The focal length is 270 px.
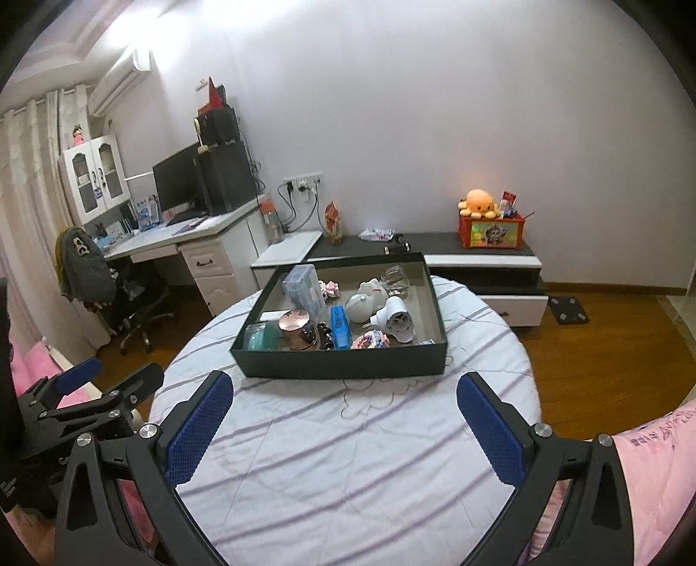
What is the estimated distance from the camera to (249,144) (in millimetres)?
1324

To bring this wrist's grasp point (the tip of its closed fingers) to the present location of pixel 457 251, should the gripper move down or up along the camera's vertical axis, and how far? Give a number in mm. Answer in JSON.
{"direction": "up", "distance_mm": 256}

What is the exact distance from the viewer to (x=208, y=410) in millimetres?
85

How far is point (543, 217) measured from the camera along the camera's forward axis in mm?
1173

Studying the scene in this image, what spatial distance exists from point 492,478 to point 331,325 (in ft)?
0.997

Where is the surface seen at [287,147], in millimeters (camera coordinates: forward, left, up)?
(1307, 309, 837)

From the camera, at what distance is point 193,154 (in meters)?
1.247

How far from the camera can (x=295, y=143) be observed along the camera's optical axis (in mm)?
1288

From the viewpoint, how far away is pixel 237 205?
1.289 metres

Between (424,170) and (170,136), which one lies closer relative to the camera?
(424,170)

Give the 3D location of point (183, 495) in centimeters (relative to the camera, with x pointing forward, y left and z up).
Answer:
(20.2, 18.2, -22.4)

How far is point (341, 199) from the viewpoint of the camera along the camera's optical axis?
1.431 m

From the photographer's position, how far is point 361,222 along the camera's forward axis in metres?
1.486

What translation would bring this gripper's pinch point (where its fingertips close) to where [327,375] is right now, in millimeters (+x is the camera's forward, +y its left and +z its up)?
(198, 21, -60)

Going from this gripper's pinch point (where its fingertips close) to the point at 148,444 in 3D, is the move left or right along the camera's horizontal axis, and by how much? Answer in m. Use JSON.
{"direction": "left", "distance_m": 0.060}

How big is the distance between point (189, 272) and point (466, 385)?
7.930 feet

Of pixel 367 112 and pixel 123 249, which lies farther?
pixel 123 249

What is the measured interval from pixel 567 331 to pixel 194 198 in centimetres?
234.7

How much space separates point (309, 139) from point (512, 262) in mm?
1193

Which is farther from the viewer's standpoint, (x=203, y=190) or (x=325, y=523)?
(x=203, y=190)

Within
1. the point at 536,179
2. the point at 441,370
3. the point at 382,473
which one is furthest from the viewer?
the point at 536,179

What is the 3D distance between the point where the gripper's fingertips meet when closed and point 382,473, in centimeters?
16.4

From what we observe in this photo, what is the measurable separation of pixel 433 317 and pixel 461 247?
100.3cm

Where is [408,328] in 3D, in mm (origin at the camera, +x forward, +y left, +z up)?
(363, -90, -41)

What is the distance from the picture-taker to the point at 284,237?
1580mm

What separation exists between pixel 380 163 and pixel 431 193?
1.012 ft

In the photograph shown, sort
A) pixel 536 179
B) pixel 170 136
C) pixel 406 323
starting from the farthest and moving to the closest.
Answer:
1. pixel 170 136
2. pixel 536 179
3. pixel 406 323
